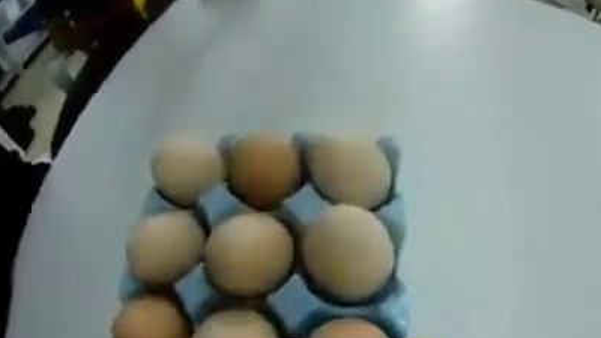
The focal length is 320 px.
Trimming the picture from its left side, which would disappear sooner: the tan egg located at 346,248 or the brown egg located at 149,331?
the brown egg

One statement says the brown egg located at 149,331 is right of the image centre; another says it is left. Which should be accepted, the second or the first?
the second

